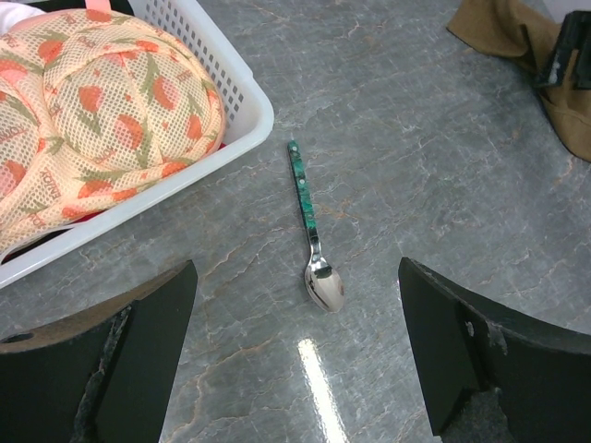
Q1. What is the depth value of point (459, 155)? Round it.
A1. approx. 21 inches

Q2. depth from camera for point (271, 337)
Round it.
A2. approx. 15 inches

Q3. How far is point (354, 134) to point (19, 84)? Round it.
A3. approx. 14 inches

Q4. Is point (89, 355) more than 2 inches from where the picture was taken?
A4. yep

